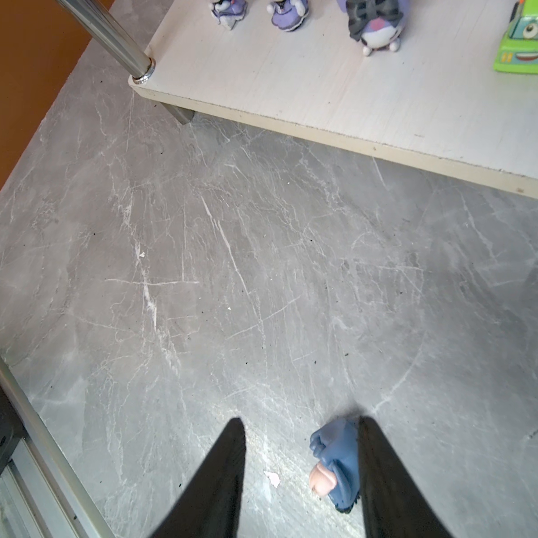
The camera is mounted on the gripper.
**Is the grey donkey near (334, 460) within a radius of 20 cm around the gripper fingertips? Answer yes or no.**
yes

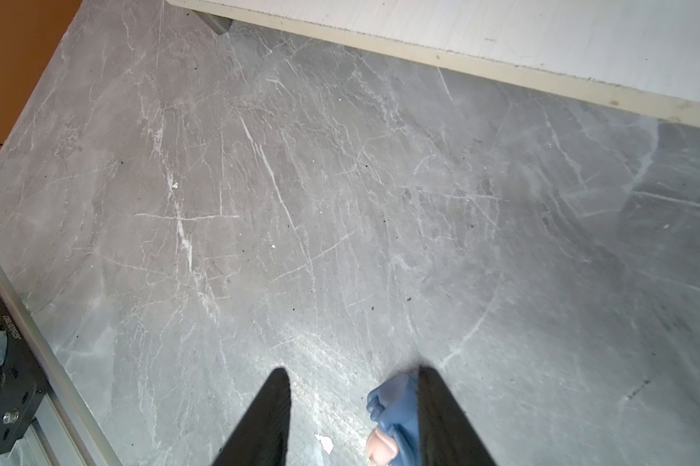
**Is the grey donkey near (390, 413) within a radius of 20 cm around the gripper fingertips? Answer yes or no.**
yes

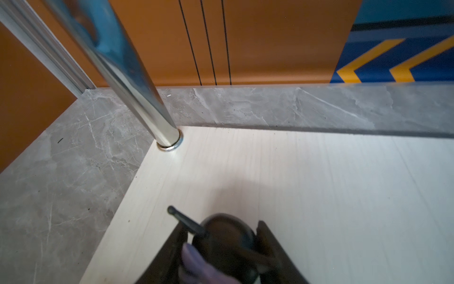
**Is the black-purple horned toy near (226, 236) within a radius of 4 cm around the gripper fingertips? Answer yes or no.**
yes

